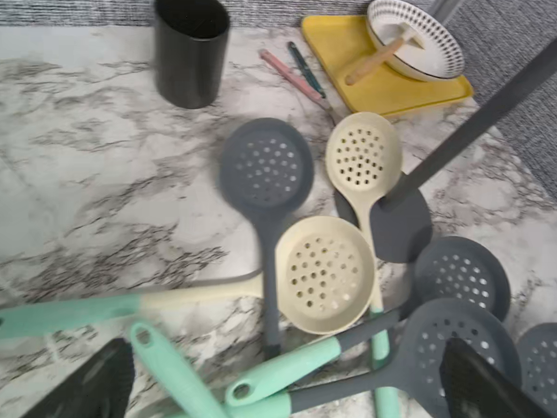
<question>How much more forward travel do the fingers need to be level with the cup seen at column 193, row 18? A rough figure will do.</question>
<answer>That'd be 13 inches.</answer>
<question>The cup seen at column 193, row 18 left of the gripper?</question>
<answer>yes</answer>
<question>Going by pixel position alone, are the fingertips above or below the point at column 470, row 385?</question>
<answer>In the camera image, the fingertips are above the point at column 470, row 385.</answer>
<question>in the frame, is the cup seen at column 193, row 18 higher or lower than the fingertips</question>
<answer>The cup seen at column 193, row 18 is higher in the frame.</answer>
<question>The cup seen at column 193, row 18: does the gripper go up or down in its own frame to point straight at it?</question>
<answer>The gripper should go up.</answer>
